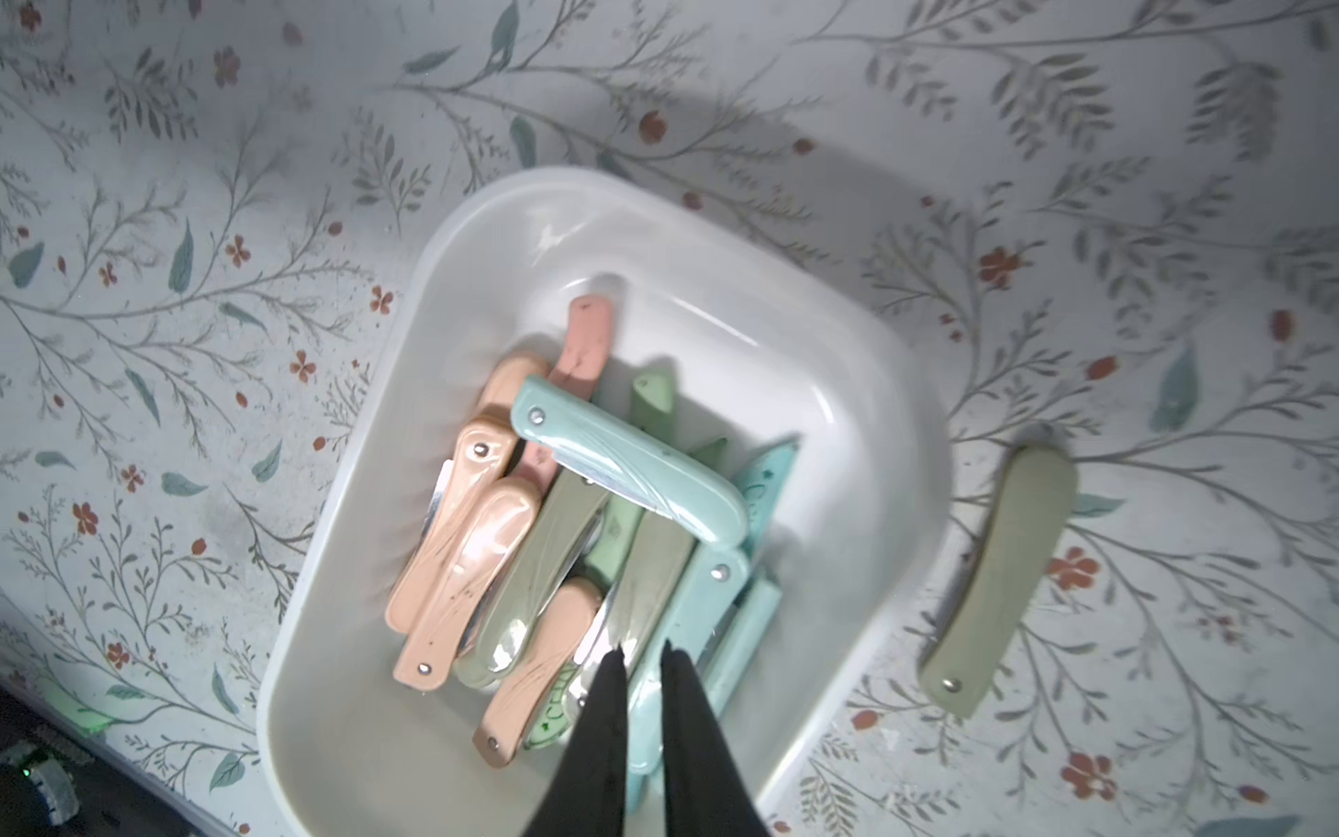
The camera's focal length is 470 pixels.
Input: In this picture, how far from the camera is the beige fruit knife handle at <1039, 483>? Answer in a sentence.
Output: I'd estimate 6.4 inches.
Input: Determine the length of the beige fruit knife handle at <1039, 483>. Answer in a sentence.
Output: It measures roughly 3.9 inches.
